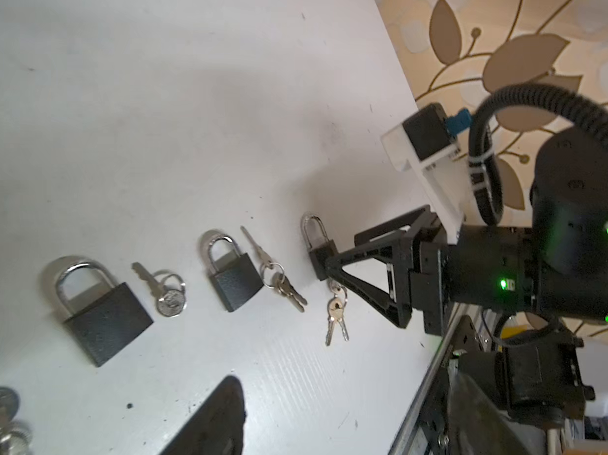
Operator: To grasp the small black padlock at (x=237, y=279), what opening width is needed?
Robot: 0.031 meters
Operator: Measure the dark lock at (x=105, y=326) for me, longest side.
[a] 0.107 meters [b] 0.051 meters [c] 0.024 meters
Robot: b
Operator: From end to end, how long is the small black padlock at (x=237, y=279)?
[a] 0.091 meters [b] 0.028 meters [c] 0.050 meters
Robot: c
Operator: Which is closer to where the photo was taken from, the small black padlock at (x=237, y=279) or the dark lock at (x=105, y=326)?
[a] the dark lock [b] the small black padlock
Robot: a
